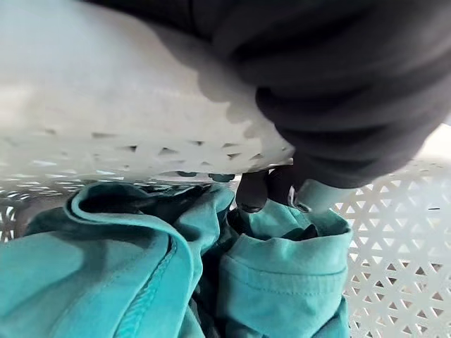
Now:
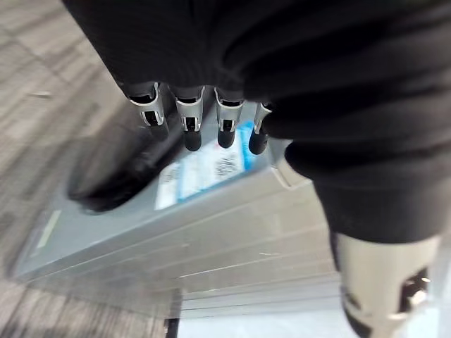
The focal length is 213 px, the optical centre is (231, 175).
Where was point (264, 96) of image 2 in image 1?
on the gripper
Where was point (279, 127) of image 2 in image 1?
on the gripper
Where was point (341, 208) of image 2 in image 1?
on the gripper
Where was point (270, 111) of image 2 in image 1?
on the gripper
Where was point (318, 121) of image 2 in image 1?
on the gripper
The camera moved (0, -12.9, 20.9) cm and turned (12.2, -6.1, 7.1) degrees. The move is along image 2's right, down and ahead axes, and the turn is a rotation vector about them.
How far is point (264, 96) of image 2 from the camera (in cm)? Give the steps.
Match in image 1: it moves with the camera, so can't triangulate
Depth by eye ~ 6.0 cm
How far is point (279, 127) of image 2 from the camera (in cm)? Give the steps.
Match in image 1: it moves with the camera, so can't triangulate
Depth by eye ~ 6.5 cm
